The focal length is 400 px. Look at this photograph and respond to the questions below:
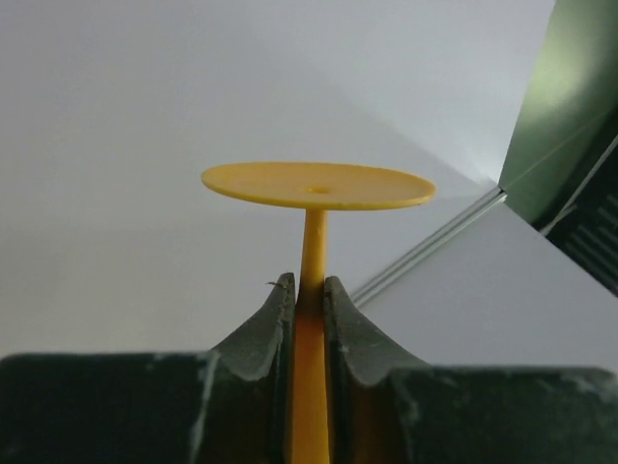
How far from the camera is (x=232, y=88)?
36.4cm

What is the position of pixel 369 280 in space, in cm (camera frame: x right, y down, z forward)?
(15.0, 12.0, 98.4)

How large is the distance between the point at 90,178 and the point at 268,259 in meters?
0.327

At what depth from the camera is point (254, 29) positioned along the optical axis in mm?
331

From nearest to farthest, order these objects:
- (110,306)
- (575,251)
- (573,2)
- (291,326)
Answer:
(291,326), (110,306), (573,2), (575,251)

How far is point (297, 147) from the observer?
47.8 centimetres

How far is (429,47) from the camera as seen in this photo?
47.6 centimetres

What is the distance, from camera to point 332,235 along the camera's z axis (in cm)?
70.2

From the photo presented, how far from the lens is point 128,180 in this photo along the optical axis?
378mm

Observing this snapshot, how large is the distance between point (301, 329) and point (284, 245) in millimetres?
502

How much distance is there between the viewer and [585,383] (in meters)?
0.032

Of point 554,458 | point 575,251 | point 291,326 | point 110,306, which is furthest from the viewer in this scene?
point 575,251

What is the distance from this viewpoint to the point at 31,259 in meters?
0.381

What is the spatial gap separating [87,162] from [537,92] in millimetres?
1226

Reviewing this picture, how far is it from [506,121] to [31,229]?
787mm

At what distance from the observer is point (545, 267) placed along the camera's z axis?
3.000 feet

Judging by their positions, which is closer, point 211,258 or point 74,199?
point 74,199

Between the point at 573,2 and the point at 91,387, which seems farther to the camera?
the point at 573,2

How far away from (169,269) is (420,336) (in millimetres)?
636

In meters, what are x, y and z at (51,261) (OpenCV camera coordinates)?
(-0.258, 0.029, 0.394)

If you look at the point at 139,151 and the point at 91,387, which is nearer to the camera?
the point at 91,387

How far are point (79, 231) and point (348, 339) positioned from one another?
1.258 feet

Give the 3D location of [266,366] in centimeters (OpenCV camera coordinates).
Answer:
(-0.7, 2.3, 6.8)
